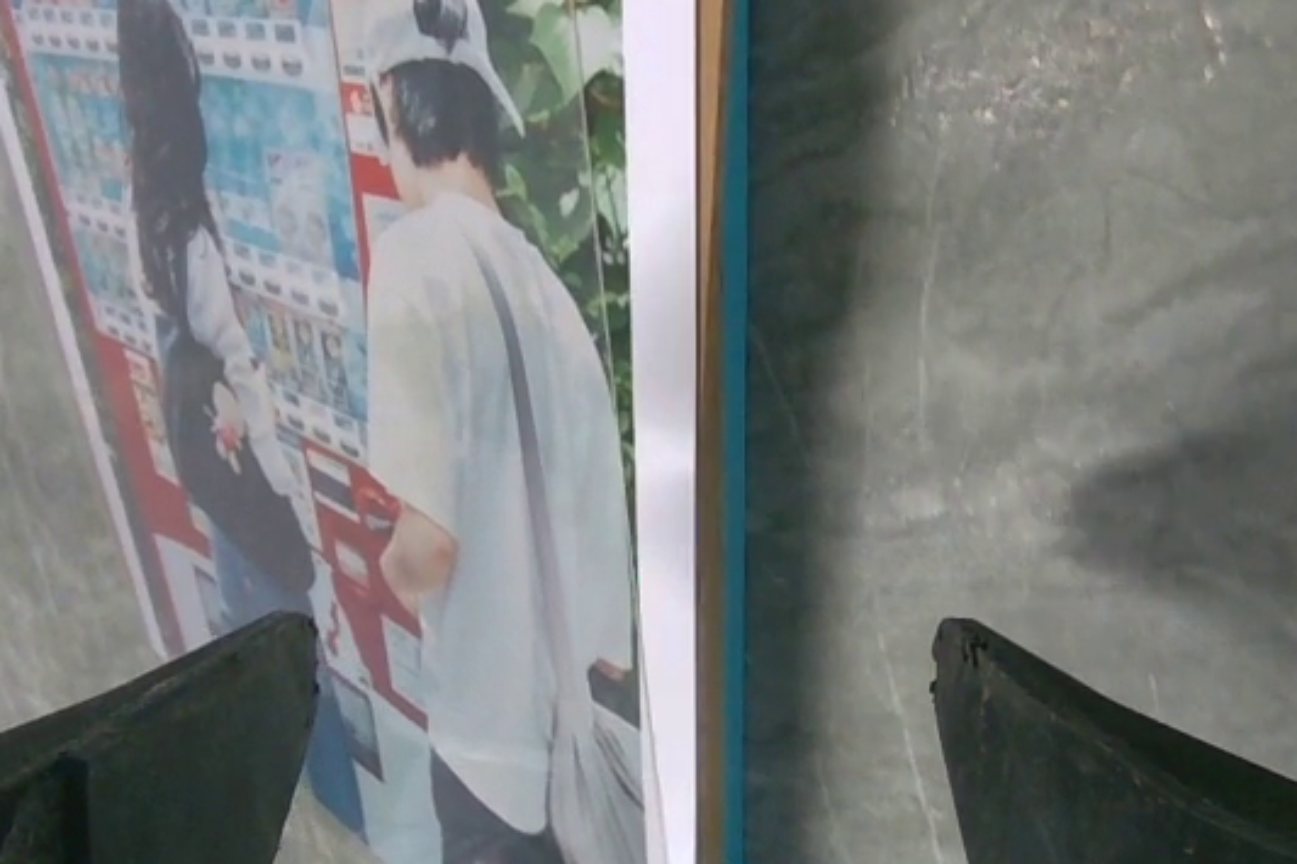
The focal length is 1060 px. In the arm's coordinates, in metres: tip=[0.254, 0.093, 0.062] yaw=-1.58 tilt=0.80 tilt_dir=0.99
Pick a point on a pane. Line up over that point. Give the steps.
Pane: at (1213, 346)
Going straight down, the gripper lands at: (830, 501)
Error right in the image ≈ 0.055 m
Error up in the image ≈ 0.040 m
Image right, in the arm's axes = (cos(yaw), sin(yaw)) = (cos(-1.58), sin(-1.58)) = (-0.009, -1.000)
Image up, in the arm's axes = (-sin(yaw), cos(yaw)) = (1.000, -0.009)
Move = error right × image right + error up × image up = 0.055 × (-0.009, -1.000) + 0.040 × (1.000, -0.009) = (0.040, -0.055) m
Goal = tip + move = (0.254, 0.093) + (0.040, -0.055) = (0.294, 0.038) m
Distance to move = √(0.040² + (-0.055)²) = 0.068 m
Lined up to begin with (within 0.02 m)? 0.068 ≥ 0.02, so no
